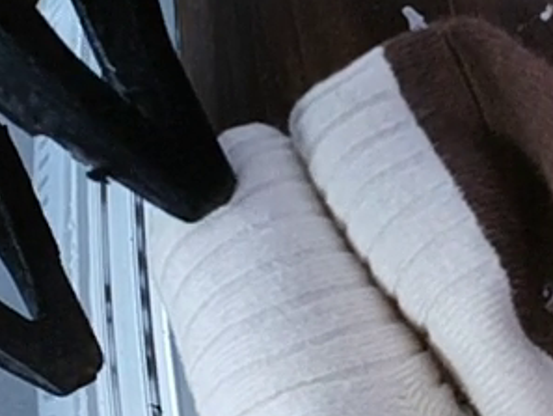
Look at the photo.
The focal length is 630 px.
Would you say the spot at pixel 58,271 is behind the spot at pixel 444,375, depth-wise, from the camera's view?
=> Yes.
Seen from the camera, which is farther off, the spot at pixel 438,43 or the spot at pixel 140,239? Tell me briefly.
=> My answer is the spot at pixel 140,239.
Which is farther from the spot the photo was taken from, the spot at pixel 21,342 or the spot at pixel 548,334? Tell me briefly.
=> The spot at pixel 21,342 is further.
